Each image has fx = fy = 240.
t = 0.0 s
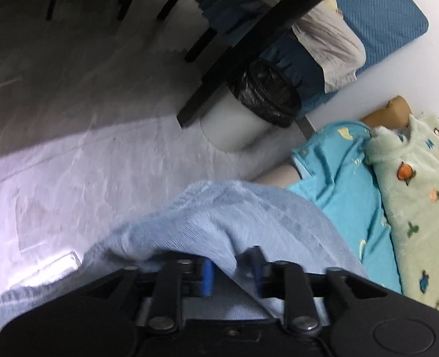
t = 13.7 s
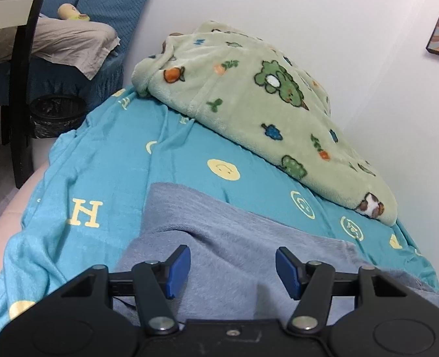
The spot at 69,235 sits 22cm from the camera.
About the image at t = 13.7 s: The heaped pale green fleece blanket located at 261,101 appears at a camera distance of 60cm.
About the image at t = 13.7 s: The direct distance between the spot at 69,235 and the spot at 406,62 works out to 141cm.
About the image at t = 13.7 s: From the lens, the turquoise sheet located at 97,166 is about 32cm away.
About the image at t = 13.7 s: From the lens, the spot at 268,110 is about 60cm away.
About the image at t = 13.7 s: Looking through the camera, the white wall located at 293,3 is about 89cm away.
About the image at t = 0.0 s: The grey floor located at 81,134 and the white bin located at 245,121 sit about 44cm from each other.
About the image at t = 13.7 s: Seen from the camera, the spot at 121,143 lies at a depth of 39cm.
